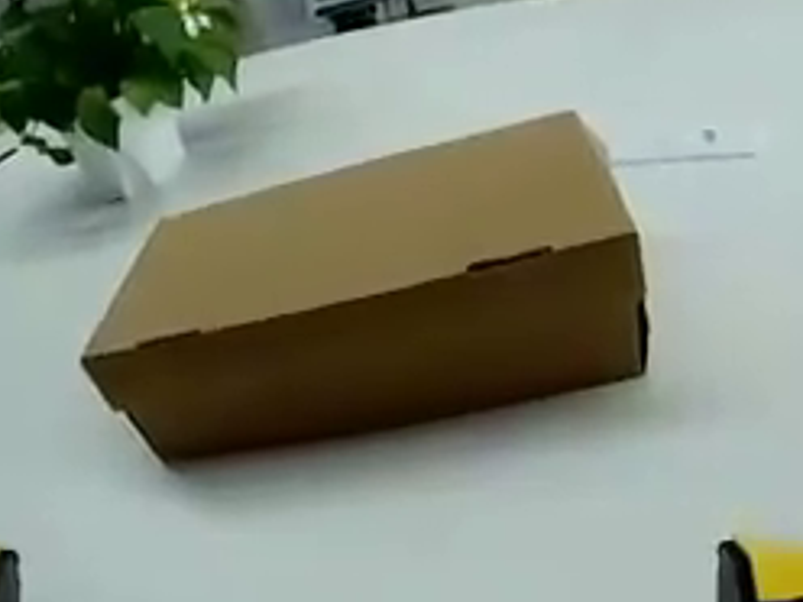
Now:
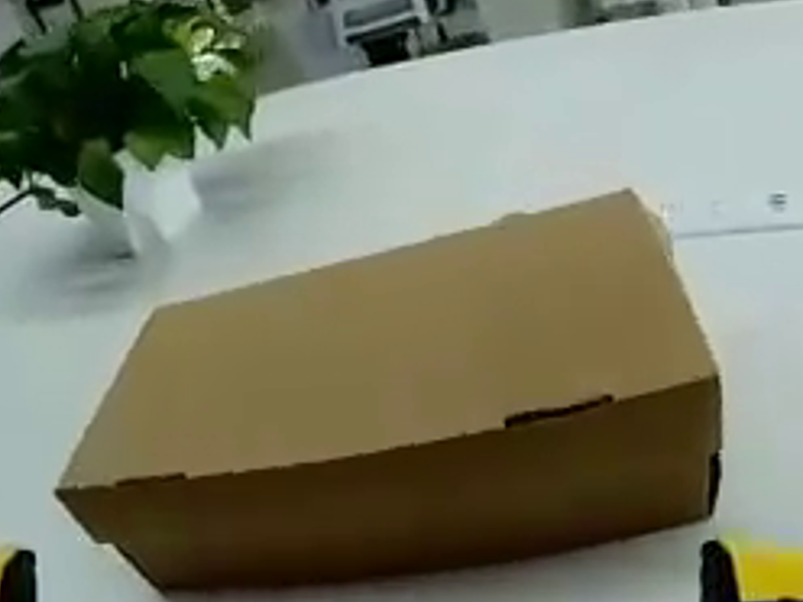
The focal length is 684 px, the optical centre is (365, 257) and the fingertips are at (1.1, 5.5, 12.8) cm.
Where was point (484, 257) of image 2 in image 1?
[449, 162]
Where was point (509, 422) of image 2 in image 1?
[470, 269]
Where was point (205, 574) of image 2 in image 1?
[206, 439]
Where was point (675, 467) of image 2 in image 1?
[608, 324]
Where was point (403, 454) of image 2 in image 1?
[380, 301]
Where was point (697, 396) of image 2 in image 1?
[621, 251]
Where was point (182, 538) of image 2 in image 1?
[188, 399]
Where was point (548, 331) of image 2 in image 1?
[501, 210]
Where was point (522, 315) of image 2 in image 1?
[480, 200]
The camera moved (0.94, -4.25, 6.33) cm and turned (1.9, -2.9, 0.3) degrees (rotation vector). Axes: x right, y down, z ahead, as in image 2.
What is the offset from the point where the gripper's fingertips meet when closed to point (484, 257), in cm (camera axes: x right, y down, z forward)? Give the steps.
In image 1: (449, 162)
Lens distortion: small
Without the rotation = (449, 162) rotated by (-1.9, 2.9, -0.3) degrees = (484, 184)
Disparity in y = 184 − 257 = -73 px
Pixels from centre = 184 − 257 = -73 px
Depth = (focal length × move down − pixels from centre × move ahead) / disparity = (684 × (-4.25) − (-73) × 6.33) / (-73) = (-2907 − (-462.09)) / (-73) = -2444.91 / (-73) = 33.5 cm
Right of the camera = (x − centre x) × depth / focal length = (484 − 365) × 33.5 / 684 = 5.8 cm
Down from the camera = (y − centre y) × depth / focal length = (257 − 257) × 33.5 / 684 = 0.0 cm
From the fingertips = (right, down, depth) − fingertips = (5.8, 0.0, 33.5) − (1.1, 5.5, 12.8) = (4.7, -5.5, 20.7) cm
Between the fingers? no
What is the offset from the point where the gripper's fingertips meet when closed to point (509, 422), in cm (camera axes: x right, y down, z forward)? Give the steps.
In image 1: (470, 269)
Lens distortion: small
Without the rotation = (470, 269) rotated by (-1.9, 2.9, -0.3) degrees = (506, 291)
Disparity in y = 291 − 422 = -131 px
Pixels from centre = 291 − 257 = 34 px
Depth = (focal length × move down − pixels from centre × move ahead) / disparity = (684 × (-4.25) − 34 × 6.33) / (-131) = (-2907 − 215.22) / (-131) = -3122.22 / (-131) = 23.8 cm
Right of the camera ≈ 5.2 cm
Down from the camera ≈ 6.0 cm
From the fingertips = (right, down, depth) − fingertips = (5.2, 6.0, 23.8) − (1.1, 5.5, 12.8) = (4.1, 0.5, 11.0) cm
Between the fingers? no
